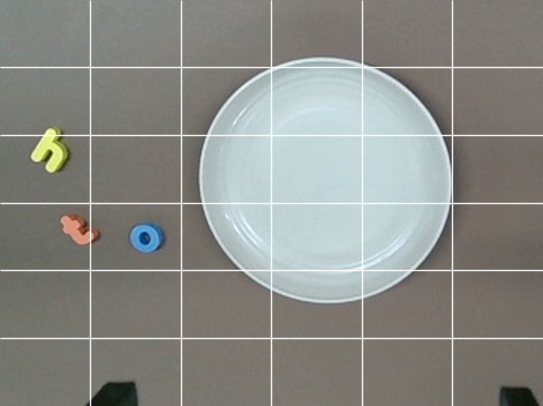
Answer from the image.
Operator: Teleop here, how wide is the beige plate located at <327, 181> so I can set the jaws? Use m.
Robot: Roughly 0.199 metres.
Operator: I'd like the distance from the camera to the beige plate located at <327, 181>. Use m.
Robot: 0.503 metres, roughly.
